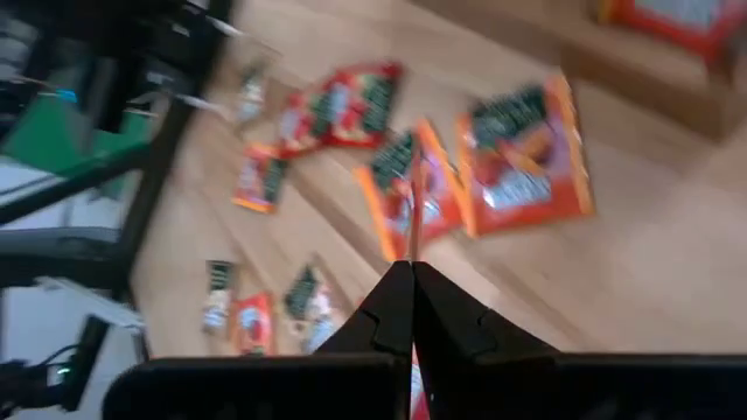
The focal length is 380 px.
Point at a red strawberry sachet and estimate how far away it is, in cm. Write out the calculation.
Location: (522, 170)
Endpoints: (460, 167), (580, 143)
Size in the image = √((580 − 460)² + (167 − 143)²) = 122 px
Physical size ≈ 6.5 cm
Distance from the camera = focal length × physical size ÷ size in the image = 380 × 6.5 ÷ 122 = 20.2 cm
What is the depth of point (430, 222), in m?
0.233
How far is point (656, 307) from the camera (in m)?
0.155
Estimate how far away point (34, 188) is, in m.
0.485
